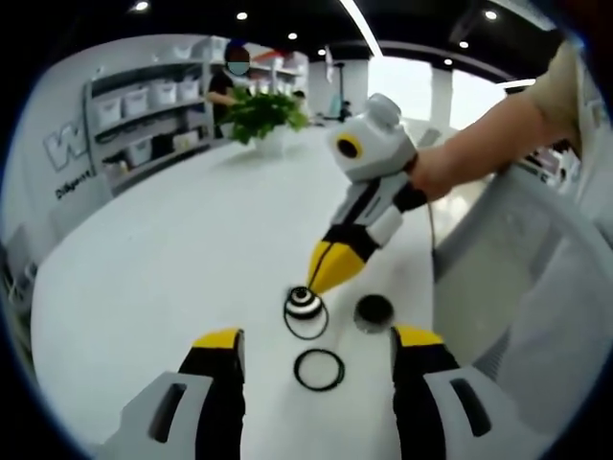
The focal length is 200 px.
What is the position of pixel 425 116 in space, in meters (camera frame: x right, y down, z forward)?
(2.861, -3.018, 3.959)

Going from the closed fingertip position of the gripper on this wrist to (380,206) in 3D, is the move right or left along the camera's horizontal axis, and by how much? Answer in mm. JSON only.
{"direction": "right", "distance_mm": 54}

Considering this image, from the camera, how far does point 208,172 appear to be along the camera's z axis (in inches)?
26.80

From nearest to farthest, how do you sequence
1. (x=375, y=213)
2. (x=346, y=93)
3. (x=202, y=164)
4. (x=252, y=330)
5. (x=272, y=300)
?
(x=375, y=213) → (x=252, y=330) → (x=272, y=300) → (x=202, y=164) → (x=346, y=93)

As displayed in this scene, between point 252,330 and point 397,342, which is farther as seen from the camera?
point 252,330

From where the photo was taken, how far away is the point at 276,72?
9.107 ft

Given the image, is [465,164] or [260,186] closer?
[465,164]

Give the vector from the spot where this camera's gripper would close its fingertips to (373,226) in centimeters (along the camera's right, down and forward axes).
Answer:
(4.4, -6.5, 4.1)

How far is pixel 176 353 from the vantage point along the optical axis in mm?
160

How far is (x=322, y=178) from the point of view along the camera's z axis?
55.0cm

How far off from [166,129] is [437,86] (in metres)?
5.741

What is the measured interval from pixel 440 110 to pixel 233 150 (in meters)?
5.282

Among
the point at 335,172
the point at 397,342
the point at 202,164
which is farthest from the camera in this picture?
the point at 202,164

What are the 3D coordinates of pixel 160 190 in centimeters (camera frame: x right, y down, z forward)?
(-56.5, -16.6, 58.5)

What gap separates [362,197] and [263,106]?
0.678 meters

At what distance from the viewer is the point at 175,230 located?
1.183 feet

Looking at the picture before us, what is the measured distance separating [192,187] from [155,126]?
225.2cm

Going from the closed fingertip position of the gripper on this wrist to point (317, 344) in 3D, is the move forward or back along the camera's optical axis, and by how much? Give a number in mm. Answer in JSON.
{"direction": "forward", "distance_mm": 69}

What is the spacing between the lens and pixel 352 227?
0.581 feet

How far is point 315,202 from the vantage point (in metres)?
0.431

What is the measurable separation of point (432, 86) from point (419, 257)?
5.657 m

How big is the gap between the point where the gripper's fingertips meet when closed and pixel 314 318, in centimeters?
10.0

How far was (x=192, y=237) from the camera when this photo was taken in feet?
1.114

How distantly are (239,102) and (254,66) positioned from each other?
8.558 ft

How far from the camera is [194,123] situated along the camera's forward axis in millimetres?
2166

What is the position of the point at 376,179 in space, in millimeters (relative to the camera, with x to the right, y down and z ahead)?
(65, -57, 197)

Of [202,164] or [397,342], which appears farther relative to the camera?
[202,164]
